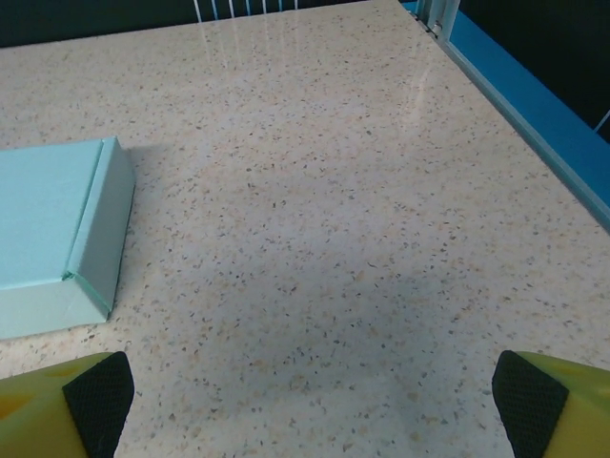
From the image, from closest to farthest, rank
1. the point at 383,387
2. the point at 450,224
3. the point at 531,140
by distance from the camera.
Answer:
the point at 383,387, the point at 450,224, the point at 531,140

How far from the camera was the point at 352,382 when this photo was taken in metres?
0.18

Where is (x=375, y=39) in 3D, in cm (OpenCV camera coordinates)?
(7.0, -19.7, 37.8)

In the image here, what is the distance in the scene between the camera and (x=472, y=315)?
0.20 meters

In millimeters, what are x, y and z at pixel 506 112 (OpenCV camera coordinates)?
(169, -102, 312)

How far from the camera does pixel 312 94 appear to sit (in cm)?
32.4

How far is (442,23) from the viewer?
42.8 cm

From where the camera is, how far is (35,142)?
294 mm

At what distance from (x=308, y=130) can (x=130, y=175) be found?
136 mm

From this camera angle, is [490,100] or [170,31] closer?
[490,100]

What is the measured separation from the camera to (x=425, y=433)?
0.17 m

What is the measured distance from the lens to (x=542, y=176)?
261mm

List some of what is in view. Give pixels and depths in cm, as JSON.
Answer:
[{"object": "blue box", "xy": [57, 239], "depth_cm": 18.5}]

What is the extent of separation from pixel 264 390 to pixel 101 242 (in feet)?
0.38

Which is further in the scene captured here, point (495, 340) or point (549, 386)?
point (495, 340)

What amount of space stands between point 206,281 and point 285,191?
0.271 feet

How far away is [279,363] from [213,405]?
3.7 cm

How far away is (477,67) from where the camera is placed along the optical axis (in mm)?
423
